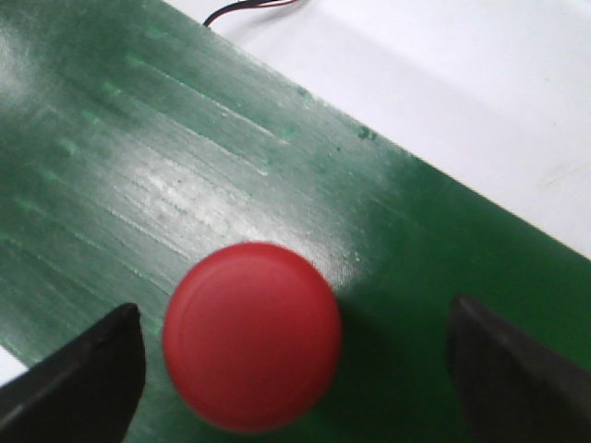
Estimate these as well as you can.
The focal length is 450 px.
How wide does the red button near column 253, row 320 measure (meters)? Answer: 0.043 m
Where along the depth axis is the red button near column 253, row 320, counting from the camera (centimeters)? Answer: 10.6 cm
